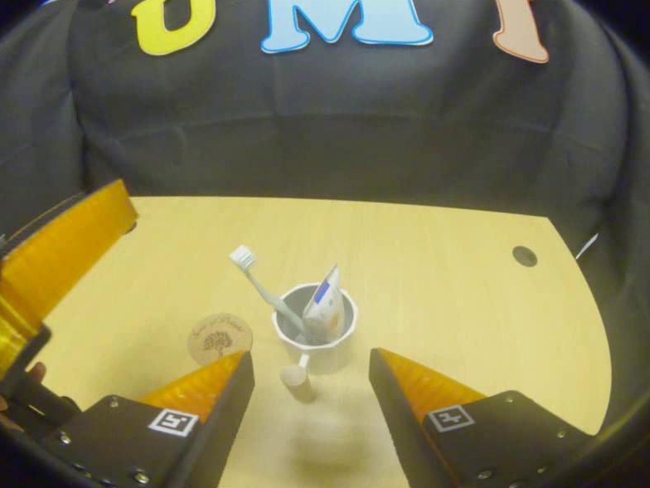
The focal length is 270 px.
The coaster seen at (220, 338) lies at roughly 31.0cm from the camera.
Measured from the camera, the farther of pixel (147, 176) and pixel (390, 93) is pixel (147, 176).
The image puts pixel (332, 242) at a depth of 46.3cm.
In the depth comparison of pixel (515, 229) and pixel (111, 148), the closer one is pixel (515, 229).
